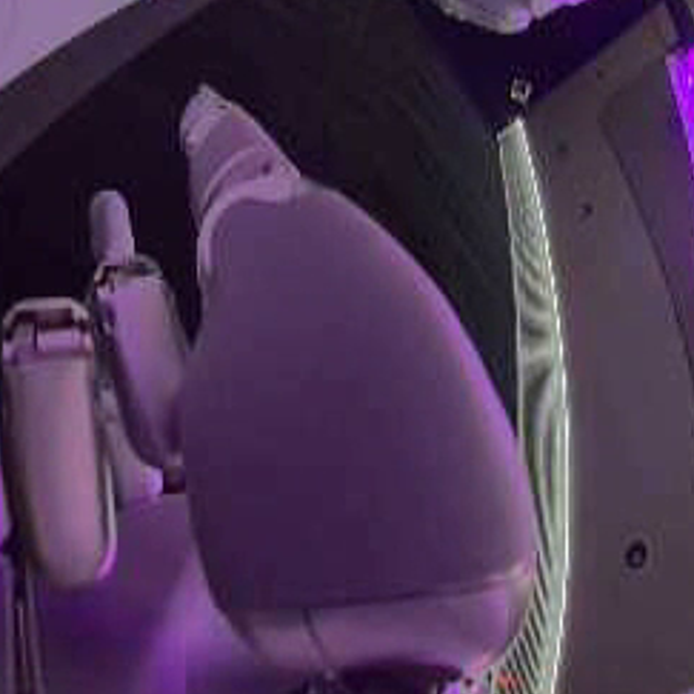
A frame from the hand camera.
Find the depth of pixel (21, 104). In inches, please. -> That's 7.5in.
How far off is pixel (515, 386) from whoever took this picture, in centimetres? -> 158.2cm, roughly.
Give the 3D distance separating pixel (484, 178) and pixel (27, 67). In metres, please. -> The distance is about 2.142m.
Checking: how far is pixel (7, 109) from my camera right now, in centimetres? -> It's about 17.6cm away.
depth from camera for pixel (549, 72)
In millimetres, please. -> Its depth is about 2270mm.
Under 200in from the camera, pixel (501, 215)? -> yes
